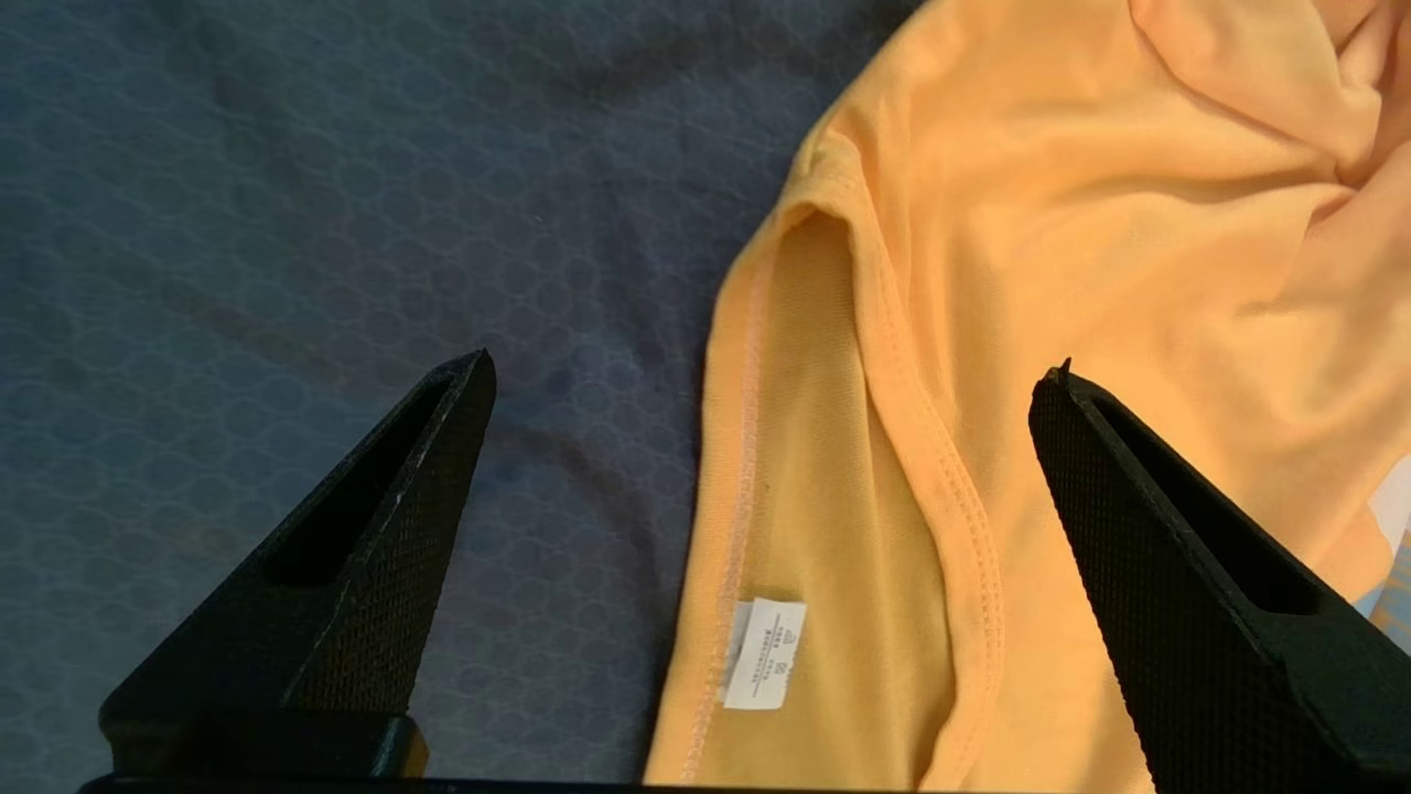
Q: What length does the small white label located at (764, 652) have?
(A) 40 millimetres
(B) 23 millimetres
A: B
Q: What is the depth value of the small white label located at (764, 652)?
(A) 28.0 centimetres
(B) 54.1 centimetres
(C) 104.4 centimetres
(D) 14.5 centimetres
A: D
